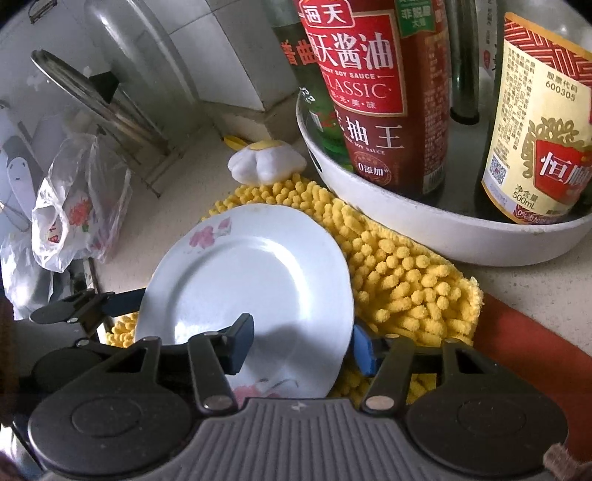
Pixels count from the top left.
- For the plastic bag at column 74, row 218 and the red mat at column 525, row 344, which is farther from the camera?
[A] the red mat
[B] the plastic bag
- B
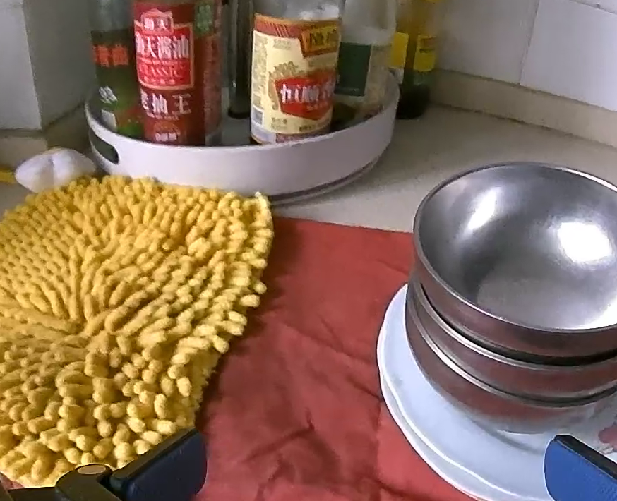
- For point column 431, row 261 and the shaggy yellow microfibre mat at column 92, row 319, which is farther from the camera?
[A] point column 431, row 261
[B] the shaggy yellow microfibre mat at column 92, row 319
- B
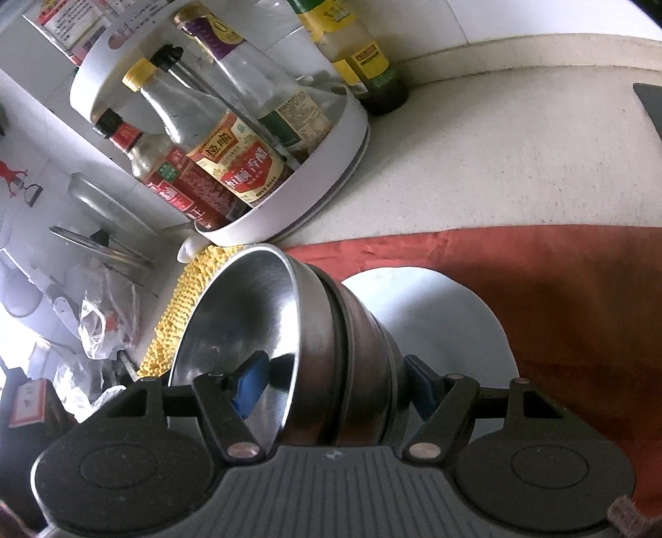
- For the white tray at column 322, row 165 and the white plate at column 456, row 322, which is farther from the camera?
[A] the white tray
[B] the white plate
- A
